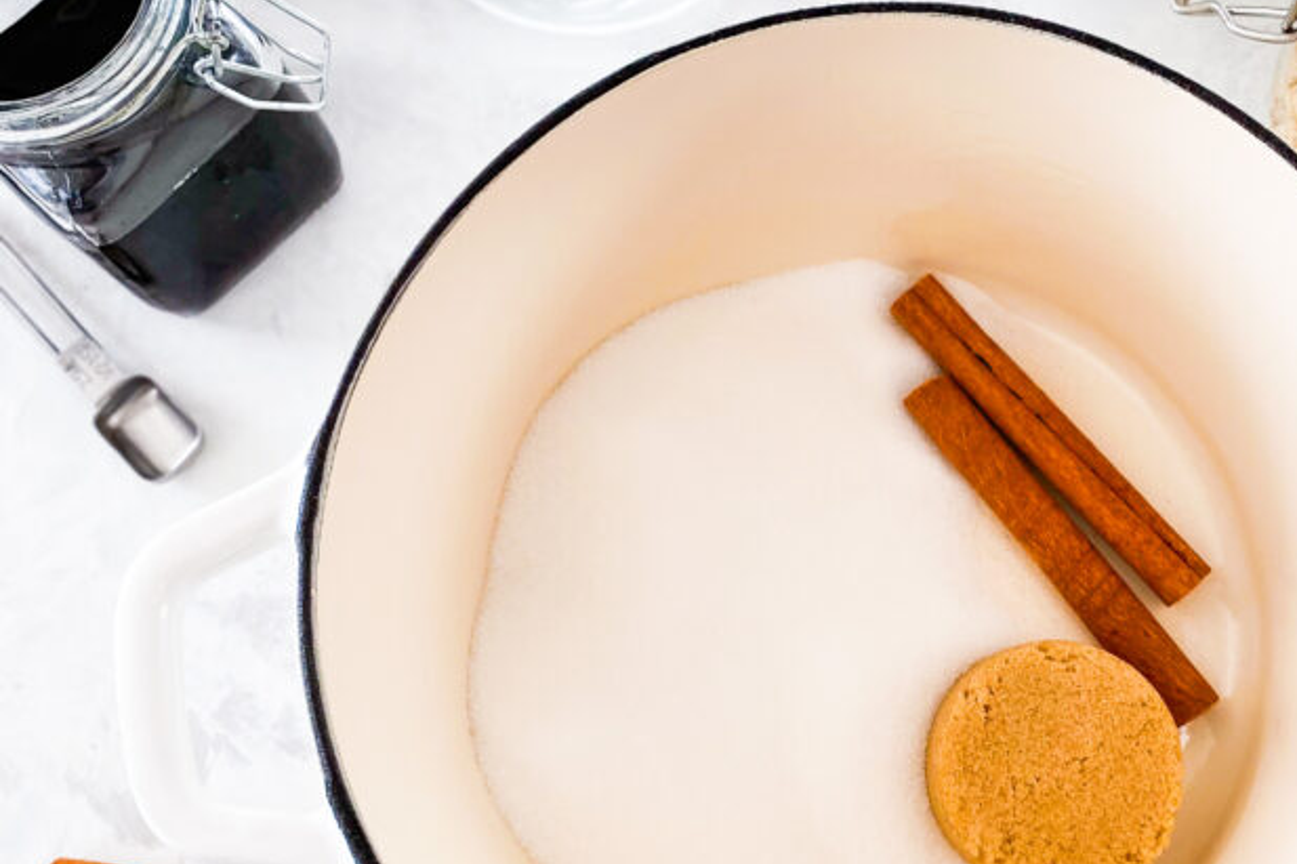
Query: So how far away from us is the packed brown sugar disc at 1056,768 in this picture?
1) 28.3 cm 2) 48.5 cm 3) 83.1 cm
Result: 2
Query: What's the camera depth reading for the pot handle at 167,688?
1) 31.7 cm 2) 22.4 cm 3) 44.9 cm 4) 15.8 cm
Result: 3
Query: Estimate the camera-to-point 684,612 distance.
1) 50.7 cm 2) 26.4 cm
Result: 1
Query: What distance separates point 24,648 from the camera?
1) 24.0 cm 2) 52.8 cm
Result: 2
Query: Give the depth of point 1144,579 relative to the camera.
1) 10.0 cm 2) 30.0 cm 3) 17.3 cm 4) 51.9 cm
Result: 4
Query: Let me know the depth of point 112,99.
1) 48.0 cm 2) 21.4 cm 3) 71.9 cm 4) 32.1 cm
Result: 1
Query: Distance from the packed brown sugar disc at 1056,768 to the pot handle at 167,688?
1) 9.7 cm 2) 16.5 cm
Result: 2
